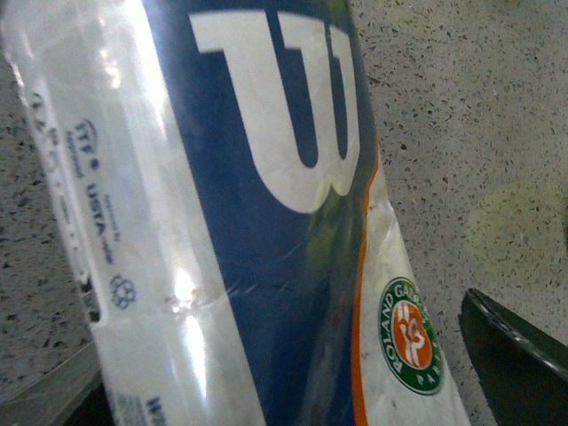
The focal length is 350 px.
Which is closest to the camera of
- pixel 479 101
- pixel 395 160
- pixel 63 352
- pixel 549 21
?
pixel 63 352

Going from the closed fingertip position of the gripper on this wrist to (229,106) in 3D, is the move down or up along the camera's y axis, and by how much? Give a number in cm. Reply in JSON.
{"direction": "up", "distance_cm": 4.1}

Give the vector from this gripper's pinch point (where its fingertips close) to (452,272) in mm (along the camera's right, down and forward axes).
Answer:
(62, 0, 47)

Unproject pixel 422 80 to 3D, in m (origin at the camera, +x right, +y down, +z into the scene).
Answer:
(0.061, -0.061, 0.155)

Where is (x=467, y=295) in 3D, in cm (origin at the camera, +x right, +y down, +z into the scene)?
(5.2, 2.2, 10.0)

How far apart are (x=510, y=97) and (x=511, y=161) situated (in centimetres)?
3.4

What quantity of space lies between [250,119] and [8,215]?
0.263 ft

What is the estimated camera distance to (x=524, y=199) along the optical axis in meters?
0.168

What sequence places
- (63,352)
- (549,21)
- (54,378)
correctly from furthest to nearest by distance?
(549,21) → (63,352) → (54,378)

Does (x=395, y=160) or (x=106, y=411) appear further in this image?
(x=395, y=160)

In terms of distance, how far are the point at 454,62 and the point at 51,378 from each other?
0.617ft

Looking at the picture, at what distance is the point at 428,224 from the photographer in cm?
14.6

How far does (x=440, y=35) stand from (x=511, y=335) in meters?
0.141

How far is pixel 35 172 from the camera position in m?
0.100

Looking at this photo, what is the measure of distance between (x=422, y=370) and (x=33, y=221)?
0.109 m

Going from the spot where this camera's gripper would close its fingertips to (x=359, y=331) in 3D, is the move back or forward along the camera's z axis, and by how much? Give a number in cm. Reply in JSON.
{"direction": "back", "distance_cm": 2.4}

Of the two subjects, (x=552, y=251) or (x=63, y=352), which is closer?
(x=63, y=352)

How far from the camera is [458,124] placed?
159 millimetres

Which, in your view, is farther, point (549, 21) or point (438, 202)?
point (549, 21)

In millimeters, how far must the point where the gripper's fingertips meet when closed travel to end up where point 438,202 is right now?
81

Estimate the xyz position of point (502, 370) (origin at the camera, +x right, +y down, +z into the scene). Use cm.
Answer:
(5.2, 3.7, 8.3)

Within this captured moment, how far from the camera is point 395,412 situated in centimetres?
7.5

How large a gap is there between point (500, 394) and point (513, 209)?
0.354 ft

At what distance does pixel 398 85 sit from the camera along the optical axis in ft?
0.492

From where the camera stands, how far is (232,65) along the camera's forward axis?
5.9 centimetres

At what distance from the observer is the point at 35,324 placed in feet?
0.311

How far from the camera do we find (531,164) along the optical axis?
0.568 feet
